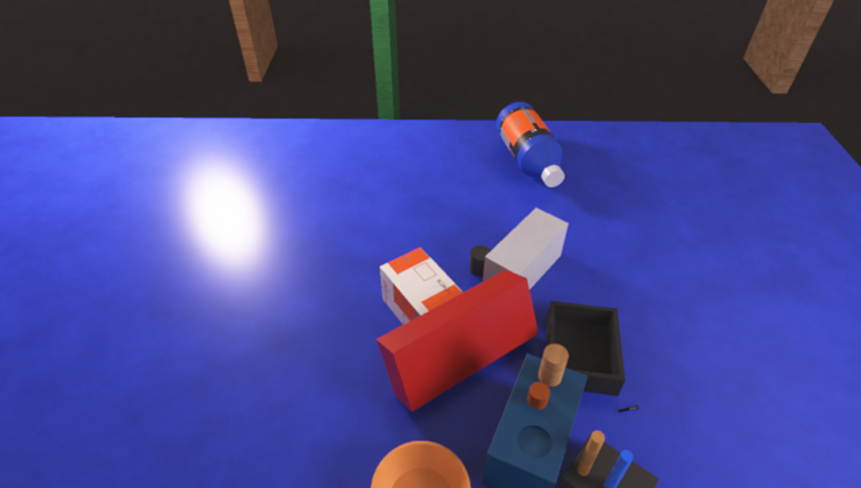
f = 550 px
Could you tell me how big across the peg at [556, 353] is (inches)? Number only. 0.9
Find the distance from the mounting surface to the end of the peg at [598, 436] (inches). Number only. 2.6
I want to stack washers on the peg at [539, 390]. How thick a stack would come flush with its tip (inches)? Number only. 0.7
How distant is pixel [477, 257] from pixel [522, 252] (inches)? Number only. 2.4
